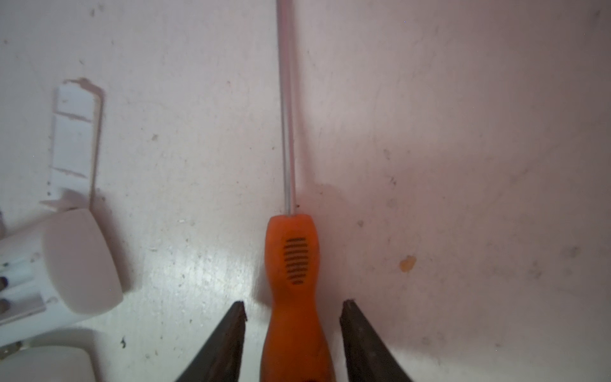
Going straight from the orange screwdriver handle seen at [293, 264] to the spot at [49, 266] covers 10.8 centimeters.
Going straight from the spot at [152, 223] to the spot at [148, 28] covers 8.7 centimeters.
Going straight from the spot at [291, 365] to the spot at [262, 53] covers 11.7 centimeters.
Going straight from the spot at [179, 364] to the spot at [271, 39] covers 16.0 centimeters.
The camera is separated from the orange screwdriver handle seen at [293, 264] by 8.2 centimeters.
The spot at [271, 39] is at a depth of 9.3 centimeters.
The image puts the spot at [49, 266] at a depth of 9.4 centimeters.
